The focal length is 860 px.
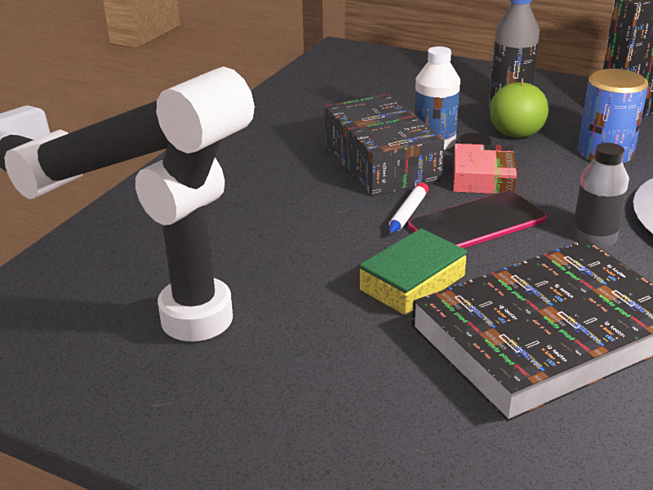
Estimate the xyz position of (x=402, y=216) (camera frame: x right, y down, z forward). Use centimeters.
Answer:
(8.9, -3.3, 101.8)

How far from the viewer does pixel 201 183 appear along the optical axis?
77.2 cm

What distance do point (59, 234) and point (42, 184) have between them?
5.94 inches

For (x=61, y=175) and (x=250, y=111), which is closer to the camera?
(x=250, y=111)

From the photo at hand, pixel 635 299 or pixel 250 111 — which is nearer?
pixel 250 111

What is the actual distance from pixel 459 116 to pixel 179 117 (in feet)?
2.205

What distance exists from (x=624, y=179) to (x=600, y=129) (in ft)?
0.643

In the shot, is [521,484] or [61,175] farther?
[61,175]

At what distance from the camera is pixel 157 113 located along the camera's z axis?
717 millimetres

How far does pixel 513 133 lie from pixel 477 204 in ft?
0.635

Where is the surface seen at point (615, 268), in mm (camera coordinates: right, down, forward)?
(298, 24, 890)

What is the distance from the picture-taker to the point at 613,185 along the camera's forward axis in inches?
37.04

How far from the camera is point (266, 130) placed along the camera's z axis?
1.256 meters

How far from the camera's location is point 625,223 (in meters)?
1.026

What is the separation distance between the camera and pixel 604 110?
3.633 feet

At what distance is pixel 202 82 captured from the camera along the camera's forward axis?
2.303 ft

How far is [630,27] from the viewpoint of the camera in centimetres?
117.0
